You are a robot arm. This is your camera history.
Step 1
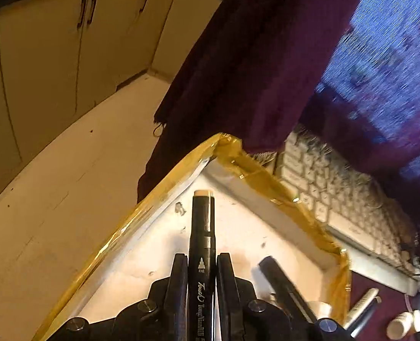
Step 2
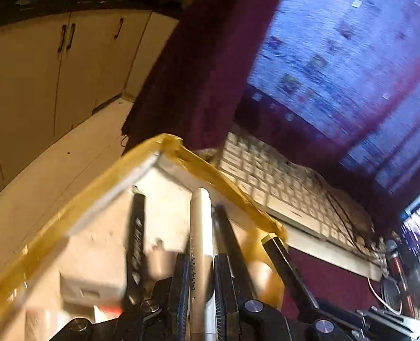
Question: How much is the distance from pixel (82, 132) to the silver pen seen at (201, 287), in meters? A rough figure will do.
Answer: 1.39 m

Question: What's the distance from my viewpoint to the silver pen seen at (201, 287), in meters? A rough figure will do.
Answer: 0.10 m

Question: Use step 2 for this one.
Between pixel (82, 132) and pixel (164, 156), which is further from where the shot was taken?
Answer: Pixel (82, 132)

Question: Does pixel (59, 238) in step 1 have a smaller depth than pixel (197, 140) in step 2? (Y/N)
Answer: N

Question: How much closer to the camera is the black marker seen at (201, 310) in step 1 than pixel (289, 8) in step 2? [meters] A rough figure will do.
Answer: 0.14 m

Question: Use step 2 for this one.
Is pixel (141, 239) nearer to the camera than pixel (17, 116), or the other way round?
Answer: Pixel (141, 239)

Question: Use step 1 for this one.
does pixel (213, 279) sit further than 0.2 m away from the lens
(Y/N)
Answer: N

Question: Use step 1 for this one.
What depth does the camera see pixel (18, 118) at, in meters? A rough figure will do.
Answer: 0.65 m

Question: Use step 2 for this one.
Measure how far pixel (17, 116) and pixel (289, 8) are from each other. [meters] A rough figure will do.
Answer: 0.97 m

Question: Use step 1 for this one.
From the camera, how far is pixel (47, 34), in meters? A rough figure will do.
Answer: 0.55 m

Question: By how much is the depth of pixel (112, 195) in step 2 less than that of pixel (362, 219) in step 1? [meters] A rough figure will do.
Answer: 0.06 m

